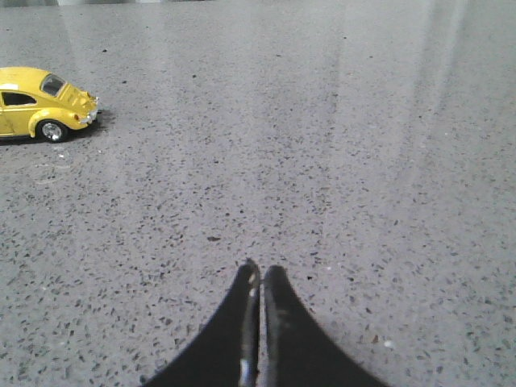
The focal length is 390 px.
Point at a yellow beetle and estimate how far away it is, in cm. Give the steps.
Location: (42, 105)
Edge pixels: (44, 137), (50, 73)
Apparent size = sqrt((50 - 44)**2 + (137 - 73)**2) = 64 px
Physical size ~ 4.4 cm
Depth = focal length * physical size / apparent size = 390 * 4.4 / 64 = 26.8 cm
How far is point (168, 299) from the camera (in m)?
0.16
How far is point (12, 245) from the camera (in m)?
0.19
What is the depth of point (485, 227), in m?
0.19
